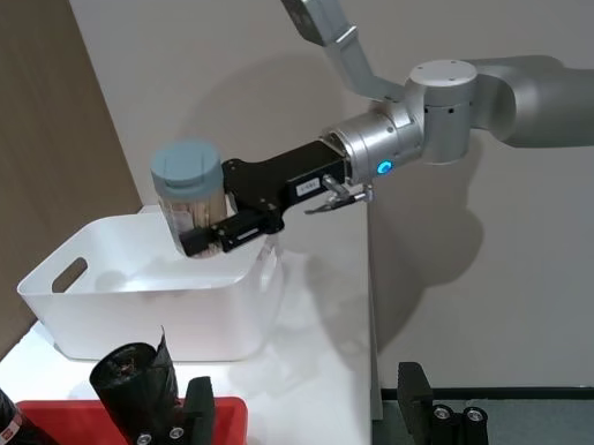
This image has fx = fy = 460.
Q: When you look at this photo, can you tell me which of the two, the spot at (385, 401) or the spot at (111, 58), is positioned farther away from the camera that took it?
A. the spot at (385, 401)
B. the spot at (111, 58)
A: A
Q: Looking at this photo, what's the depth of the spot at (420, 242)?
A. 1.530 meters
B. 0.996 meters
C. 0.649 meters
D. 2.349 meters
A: B
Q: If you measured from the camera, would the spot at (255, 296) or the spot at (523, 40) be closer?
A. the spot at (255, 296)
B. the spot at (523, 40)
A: A
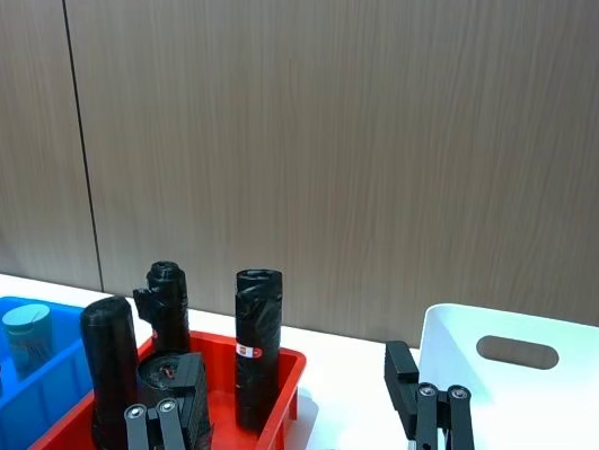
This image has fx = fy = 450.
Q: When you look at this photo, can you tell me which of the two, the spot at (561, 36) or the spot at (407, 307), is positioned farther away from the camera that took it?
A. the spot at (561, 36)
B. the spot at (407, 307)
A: B
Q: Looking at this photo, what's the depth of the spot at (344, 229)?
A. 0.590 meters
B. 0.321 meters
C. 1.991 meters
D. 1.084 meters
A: A
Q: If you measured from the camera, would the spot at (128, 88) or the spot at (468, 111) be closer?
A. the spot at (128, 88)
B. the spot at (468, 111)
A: B
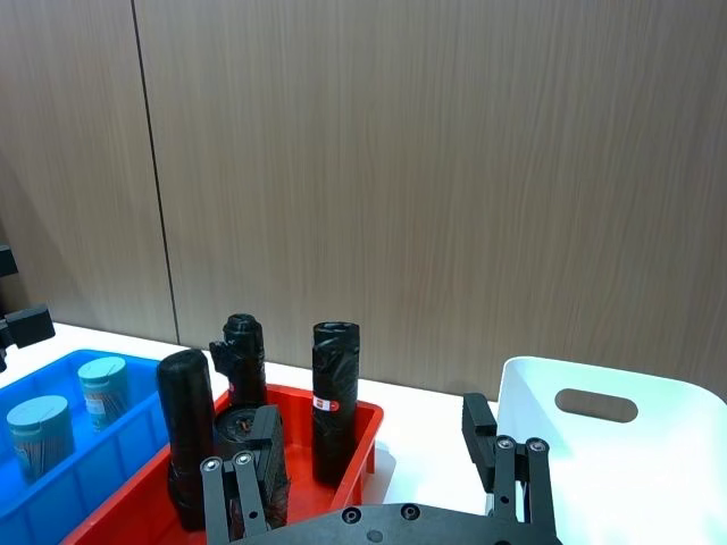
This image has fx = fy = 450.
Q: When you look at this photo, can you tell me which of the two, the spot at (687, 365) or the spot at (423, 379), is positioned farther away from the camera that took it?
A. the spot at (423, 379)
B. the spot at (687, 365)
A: A
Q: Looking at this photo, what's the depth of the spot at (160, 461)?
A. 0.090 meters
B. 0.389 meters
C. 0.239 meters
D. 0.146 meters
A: B
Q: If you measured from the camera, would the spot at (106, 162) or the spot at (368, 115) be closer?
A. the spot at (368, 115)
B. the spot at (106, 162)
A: A
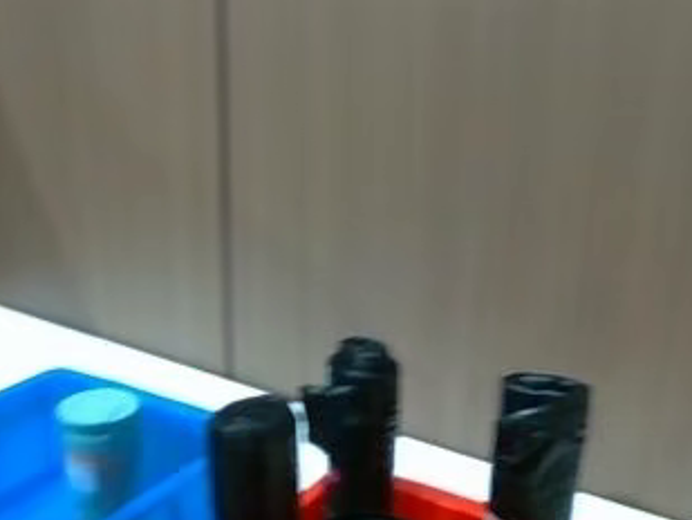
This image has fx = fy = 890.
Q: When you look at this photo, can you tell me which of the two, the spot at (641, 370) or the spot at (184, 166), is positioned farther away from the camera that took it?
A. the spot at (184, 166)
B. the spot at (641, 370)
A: A
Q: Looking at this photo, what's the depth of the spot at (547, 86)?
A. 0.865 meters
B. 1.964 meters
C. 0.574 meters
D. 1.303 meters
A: C
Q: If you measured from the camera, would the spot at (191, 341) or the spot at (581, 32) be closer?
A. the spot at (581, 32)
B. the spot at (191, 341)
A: A
